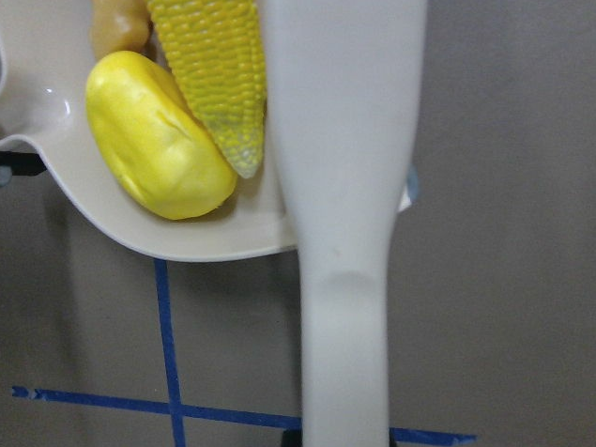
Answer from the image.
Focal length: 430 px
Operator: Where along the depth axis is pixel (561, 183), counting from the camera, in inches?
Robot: Close to 9 in.
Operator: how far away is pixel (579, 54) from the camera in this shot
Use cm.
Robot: Approximately 22 cm.
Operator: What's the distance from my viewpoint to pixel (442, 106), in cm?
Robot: Roughly 25 cm.
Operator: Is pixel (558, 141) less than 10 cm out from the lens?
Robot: No
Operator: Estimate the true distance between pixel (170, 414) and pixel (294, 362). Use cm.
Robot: Close to 11 cm.
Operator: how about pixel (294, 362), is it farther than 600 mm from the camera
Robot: No
